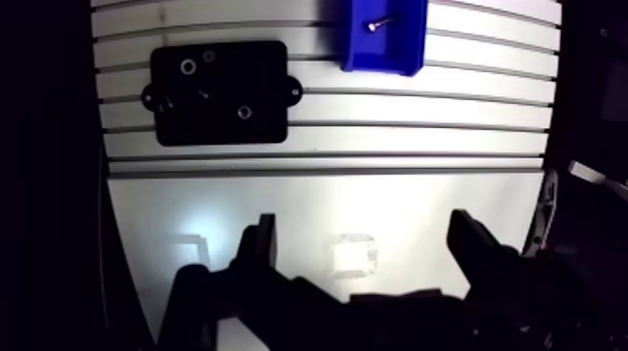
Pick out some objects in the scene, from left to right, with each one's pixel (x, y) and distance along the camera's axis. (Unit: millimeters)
- small metal screw: [244, 112]; 515 mm
- blue plastic bin: [397, 47]; 491 mm

